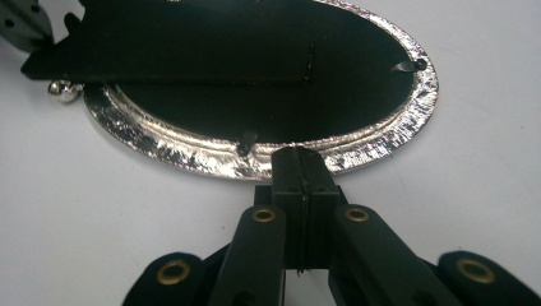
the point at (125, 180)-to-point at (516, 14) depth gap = 52 millimetres
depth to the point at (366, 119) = 109 millimetres
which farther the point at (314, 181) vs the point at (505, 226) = the point at (505, 226)
